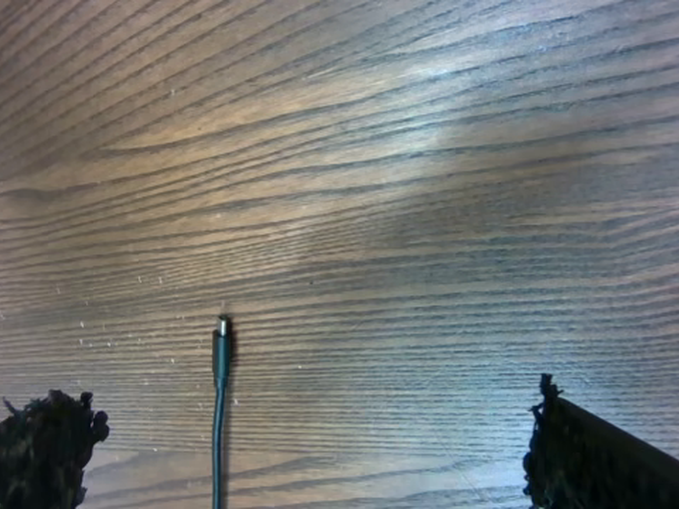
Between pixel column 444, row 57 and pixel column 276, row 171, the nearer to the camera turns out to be pixel column 444, row 57.
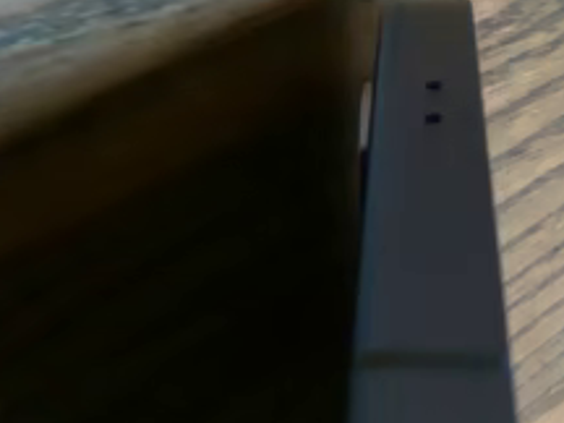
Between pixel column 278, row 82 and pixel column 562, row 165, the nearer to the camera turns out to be pixel column 278, row 82.
